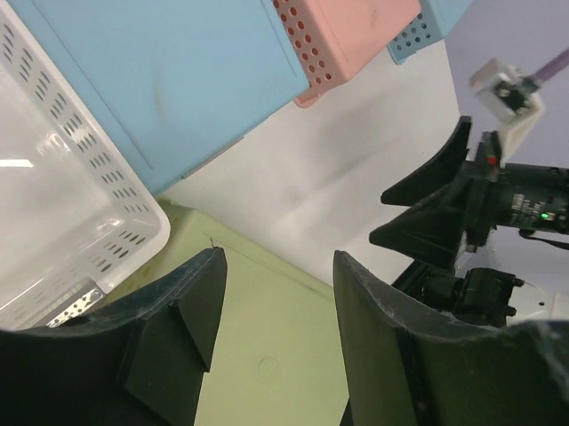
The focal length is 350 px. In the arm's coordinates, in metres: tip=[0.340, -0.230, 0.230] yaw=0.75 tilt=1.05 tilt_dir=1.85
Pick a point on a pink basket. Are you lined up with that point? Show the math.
Pink basket: at (336, 35)
Going straight down, the gripper lands at: (175, 237)
Error right in the picture ≈ 0.169 m
Error up in the picture ≈ 0.205 m
Picture right, in the arm's axes = (cos(yaw), sin(yaw)) = (cos(0.75), sin(0.75)) = (0.732, 0.682)
Picture up, in the arm's axes = (-sin(yaw), cos(yaw)) = (-0.682, 0.732)
Move = error right * picture right + error up * picture up = 0.169 * (0.732, 0.682) + 0.205 * (-0.682, 0.732) = (-0.016, 0.265) m
Target = tip + move = (0.340, -0.230) + (-0.016, 0.265) = (0.324, 0.035) m
Length of the move = sqrt((-0.016)^2 + 0.265^2) = 0.265 m
Lined up (within 0.02 m)? 0.265 >= 0.02, so no
